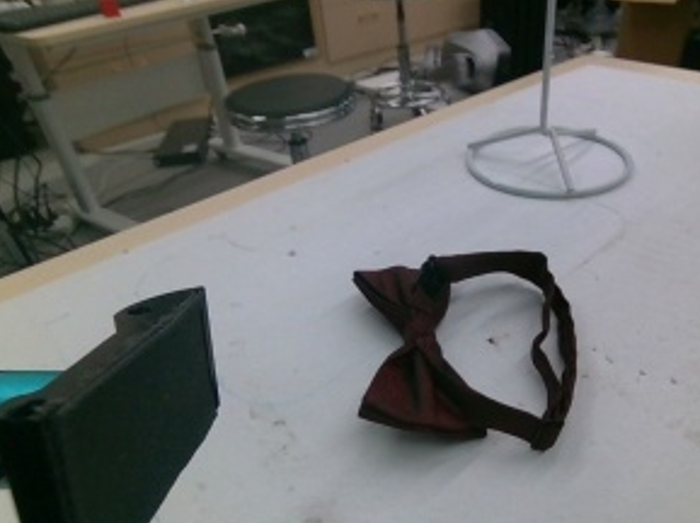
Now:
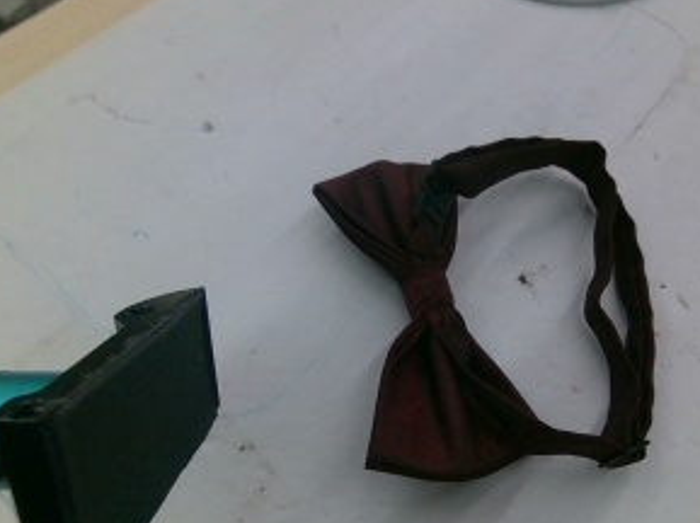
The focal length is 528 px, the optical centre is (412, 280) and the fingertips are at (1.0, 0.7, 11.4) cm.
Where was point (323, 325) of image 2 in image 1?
[346, 358]
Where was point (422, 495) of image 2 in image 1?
[399, 458]
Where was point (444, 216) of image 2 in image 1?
[436, 291]
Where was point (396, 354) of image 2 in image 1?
[389, 359]
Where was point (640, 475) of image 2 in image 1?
[564, 461]
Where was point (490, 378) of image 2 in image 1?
[454, 375]
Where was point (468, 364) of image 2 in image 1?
[440, 366]
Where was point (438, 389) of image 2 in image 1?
[416, 384]
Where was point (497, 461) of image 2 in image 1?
[452, 427]
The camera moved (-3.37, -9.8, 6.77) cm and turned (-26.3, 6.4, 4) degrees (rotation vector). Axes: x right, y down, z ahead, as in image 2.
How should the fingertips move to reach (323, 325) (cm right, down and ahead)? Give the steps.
Match in image 1: (346, 358)
Lens distortion: small
With the camera's turn undone = (346, 358) rotated by (26.3, -6.4, -4) degrees = (277, 116)
Shift in y = 116 - 325 = -209 px
Pixels from centre = 116 - 280 = -164 px
Depth = (focal length * move down - pixels from centre * move ahead) / shift = (528 * (-9.8) - (-164) * 6.77) / (-209) = (-5174.4 - (-1110.28)) / (-209) = -4064.12 / (-209) = 19.4 cm
Right of the camera = (x - centre x) * depth / focal length = (323 - 412) * 19.4 / 528 = -3.3 cm
Down from the camera = (y - centre y) * depth / focal length = (325 - 280) * 19.4 / 528 = 1.7 cm
From the fingertips = (right, down, depth) - fingertips = (-3.3, 1.7, 19.4) - (1.0, 0.7, 11.4) = (-4.3, 1.0, 8.0) cm
If I closed now, would that point be between the fingertips? no
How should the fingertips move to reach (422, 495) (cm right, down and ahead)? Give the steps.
Match in image 1: (399, 458)
Lens distortion: small
With the camera's turn undone = (399, 458) rotated by (26.3, -6.4, -4) degrees = (344, 212)
Shift in y = 212 - 495 = -283 px
Pixels from centre = 212 - 280 = -68 px
Depth = (focal length * move down - pixels from centre * move ahead) / shift = (528 * (-9.8) - (-68) * 6.77) / (-283) = (-5174.4 - (-460.36)) / (-283) = -4714.04 / (-283) = 16.7 cm
Right of the camera = (x - centre x) * depth / focal length = (422 - 412) * 16.7 / 528 = 0.3 cm
Down from the camera = (y - centre y) * depth / focal length = (495 - 280) * 16.7 / 528 = 6.8 cm
From the fingertips = (right, down, depth) - fingertips = (0.3, 6.8, 16.7) - (1.0, 0.7, 11.4) = (-0.7, 6.1, 5.3) cm
If I closed now, would that point be between the fingertips? no
